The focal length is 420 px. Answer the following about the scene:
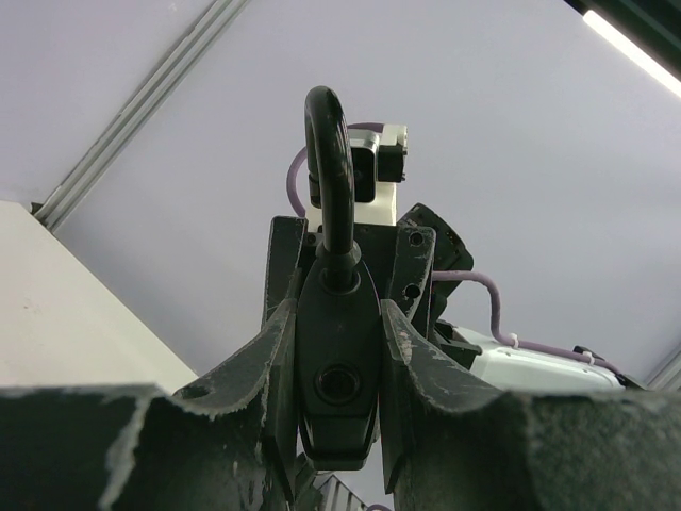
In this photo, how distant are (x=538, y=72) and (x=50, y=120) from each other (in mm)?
837

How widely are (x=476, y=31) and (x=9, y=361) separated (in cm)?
85.0

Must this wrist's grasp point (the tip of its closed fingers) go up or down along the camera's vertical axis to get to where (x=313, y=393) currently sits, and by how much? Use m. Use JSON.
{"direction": "down", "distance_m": 0.021}

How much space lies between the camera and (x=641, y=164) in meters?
0.720

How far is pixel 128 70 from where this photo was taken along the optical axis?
724mm

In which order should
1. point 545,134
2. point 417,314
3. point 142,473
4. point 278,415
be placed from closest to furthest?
point 142,473
point 278,415
point 417,314
point 545,134

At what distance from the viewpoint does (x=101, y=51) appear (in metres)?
0.653

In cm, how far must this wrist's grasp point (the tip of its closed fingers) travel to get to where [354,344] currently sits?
2.7

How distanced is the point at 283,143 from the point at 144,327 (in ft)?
1.336

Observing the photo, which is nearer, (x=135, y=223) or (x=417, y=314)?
(x=417, y=314)

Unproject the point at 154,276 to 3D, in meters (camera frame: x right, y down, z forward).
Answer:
(-0.367, 0.041, 0.788)

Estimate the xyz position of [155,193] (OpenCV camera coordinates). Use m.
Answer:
(-0.366, -0.118, 0.790)

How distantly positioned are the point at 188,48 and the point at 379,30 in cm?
35.6

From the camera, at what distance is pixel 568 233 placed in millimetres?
729

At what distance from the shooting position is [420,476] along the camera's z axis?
0.206 ft

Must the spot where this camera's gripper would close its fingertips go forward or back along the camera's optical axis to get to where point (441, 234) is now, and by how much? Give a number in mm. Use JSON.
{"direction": "forward", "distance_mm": 168}

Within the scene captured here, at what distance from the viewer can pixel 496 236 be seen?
739mm

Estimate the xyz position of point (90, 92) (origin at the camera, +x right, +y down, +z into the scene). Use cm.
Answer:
(-43.3, -27.5, 69.4)

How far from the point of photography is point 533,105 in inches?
28.97

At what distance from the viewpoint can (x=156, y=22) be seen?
69.9cm

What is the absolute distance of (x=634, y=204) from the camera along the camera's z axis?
72.1cm

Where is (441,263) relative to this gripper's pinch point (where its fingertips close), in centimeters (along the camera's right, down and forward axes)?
(7.5, -1.2, 17.5)

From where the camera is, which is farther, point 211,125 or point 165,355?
point 211,125

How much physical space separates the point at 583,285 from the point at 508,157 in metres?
0.264

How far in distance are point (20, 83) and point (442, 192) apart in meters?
0.670

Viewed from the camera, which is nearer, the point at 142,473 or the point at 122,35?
the point at 142,473

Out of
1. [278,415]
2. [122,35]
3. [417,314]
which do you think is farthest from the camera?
[122,35]
